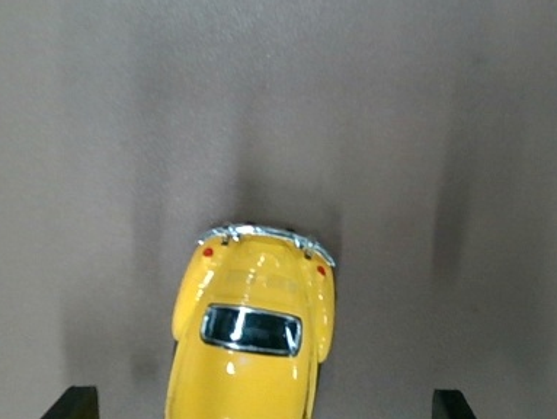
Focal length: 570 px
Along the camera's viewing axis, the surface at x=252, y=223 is seventeen centimetres out.
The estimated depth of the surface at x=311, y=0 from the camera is sixteen centimetres.
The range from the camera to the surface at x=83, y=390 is fifteen centimetres.
